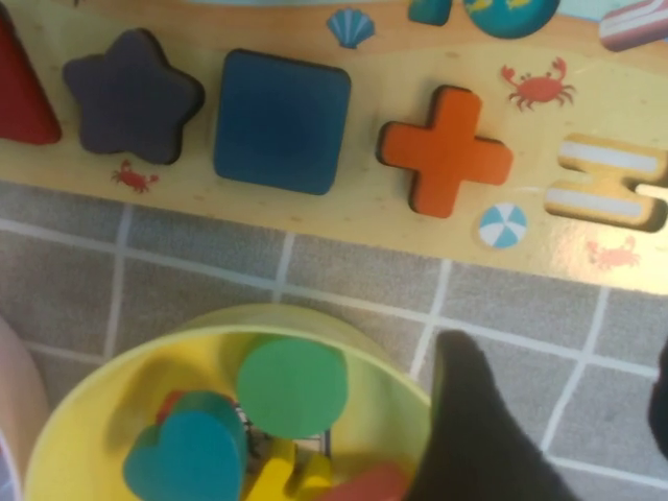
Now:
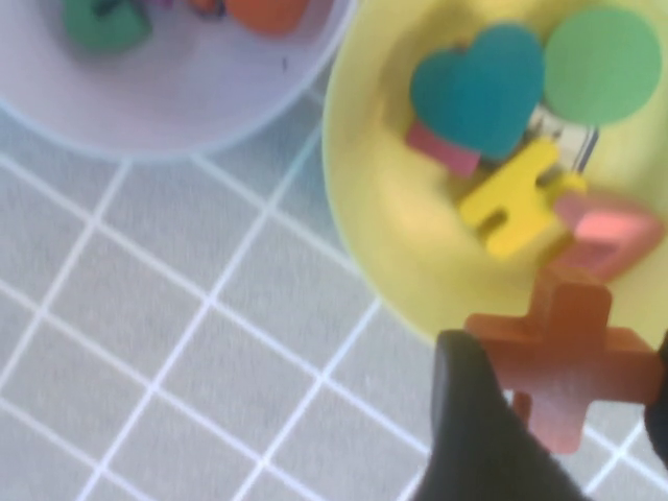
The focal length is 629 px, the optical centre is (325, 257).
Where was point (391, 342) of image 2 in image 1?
out of view
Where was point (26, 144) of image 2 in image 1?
out of view
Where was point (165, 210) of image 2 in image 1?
out of view
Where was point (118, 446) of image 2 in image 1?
out of view
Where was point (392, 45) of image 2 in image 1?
[104, 427]
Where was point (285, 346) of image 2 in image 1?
out of view
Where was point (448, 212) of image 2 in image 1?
out of view
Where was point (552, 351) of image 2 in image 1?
out of view
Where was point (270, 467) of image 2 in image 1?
out of view
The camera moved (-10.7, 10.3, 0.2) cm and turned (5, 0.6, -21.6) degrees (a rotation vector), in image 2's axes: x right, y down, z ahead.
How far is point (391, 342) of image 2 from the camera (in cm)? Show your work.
In image 1: out of view, so can't triangulate
Estimated depth ≈ 21.9 cm
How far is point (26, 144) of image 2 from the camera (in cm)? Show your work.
In image 1: out of view, so can't triangulate
Estimated depth ≈ 22.0 cm
